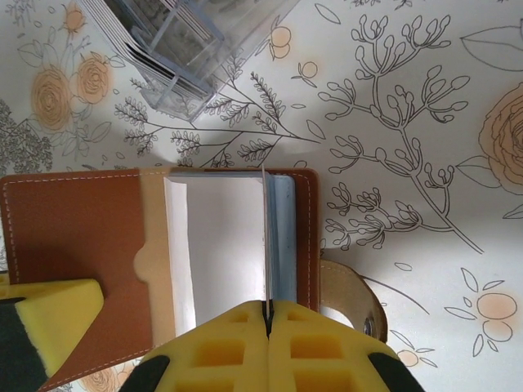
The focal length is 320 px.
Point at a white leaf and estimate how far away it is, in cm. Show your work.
Position in the image: (475, 167)
Edge pixels: (470, 159), (483, 186)
Span in the image = √((483 − 470)² + (186 − 159)²) = 30 px
Physical span ≈ 1.1 cm
Depth = focal length × physical span ÷ span in the image = 320 × 1.1 ÷ 30 = 11.7 cm
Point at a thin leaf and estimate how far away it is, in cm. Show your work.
Position in the image: (471, 282)
Edge pixels: (462, 268), (477, 292)
Span in the image = √((477 − 462)² + (292 − 268)²) = 28 px
Physical span ≈ 1.1 cm
Depth = focal length × physical span ÷ span in the image = 320 × 1.1 ÷ 28 = 12.6 cm
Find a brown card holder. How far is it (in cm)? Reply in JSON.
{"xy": [95, 224], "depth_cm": 15.4}
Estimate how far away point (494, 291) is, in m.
0.12
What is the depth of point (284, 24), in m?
0.14
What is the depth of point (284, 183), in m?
0.12
